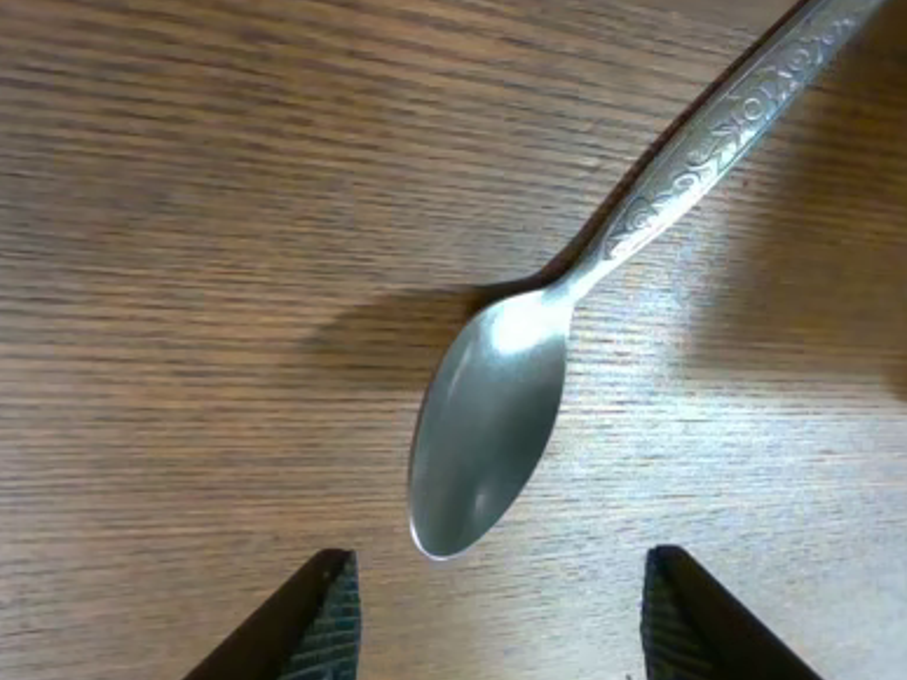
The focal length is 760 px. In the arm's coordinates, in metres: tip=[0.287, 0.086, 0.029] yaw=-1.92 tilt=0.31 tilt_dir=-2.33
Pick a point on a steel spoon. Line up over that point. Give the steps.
Steel spoon: pixel (490, 406)
Spot straight below the gripper: (437, 398)
Error right in the image ≈ 0.010 m
Error up in the image ≈ -0.003 m
Image right, in the arm's axes = (cos(yaw), sin(yaw)) = (cos(-1.92), sin(-1.92)) = (-0.342, -0.940)
Image up, in the arm's axes = (-sin(yaw), cos(yaw)) = (0.940, -0.342)
Move = error right × image right + error up × image up = 0.010 × (-0.342, -0.940) + (-0.003) × (0.940, -0.342) = (-0.006, -0.008) m
Target = tip + move = (0.287, 0.086) + (-0.006, -0.008) = (0.281, 0.078) m
Length of the move = √((-0.006)² + (-0.008)²) = 0.010 m
Lined up to begin with (within 0.02 m)? 0.010 < 0.02, so yes
